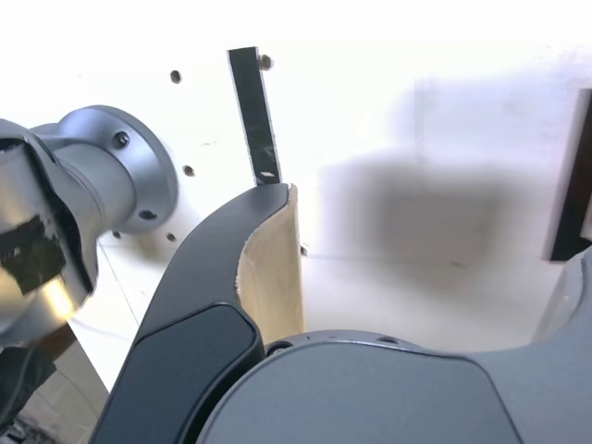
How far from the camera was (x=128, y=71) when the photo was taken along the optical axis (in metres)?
0.246

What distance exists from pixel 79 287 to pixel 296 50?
0.199 m

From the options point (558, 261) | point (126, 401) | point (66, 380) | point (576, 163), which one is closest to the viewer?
point (126, 401)

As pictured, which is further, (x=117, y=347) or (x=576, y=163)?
(x=117, y=347)

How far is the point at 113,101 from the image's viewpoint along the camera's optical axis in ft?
0.857

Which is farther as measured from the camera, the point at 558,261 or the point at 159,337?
the point at 558,261

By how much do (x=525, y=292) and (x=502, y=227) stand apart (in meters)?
0.055

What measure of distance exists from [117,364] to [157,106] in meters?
0.347

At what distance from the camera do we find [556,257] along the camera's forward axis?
228 millimetres

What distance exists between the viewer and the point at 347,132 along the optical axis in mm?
226

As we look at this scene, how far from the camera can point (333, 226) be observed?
26.2 centimetres

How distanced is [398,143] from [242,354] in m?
0.186

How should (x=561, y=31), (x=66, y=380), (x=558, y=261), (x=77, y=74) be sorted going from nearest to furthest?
(x=561, y=31)
(x=558, y=261)
(x=77, y=74)
(x=66, y=380)

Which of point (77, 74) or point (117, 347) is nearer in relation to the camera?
point (77, 74)

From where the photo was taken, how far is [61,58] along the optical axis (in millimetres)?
256

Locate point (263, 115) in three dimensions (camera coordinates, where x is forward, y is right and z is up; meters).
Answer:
(0.235, -0.020, 0.070)

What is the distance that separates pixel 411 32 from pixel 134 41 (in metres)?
0.173

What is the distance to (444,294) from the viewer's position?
26.5 centimetres

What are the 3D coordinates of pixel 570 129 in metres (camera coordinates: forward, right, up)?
(0.192, 0.149, 0.050)

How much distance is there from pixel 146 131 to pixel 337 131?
139 mm

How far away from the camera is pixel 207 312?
0.073 meters

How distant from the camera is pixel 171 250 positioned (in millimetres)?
320

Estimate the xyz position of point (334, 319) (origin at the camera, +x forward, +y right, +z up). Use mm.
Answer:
(308, 35, -83)
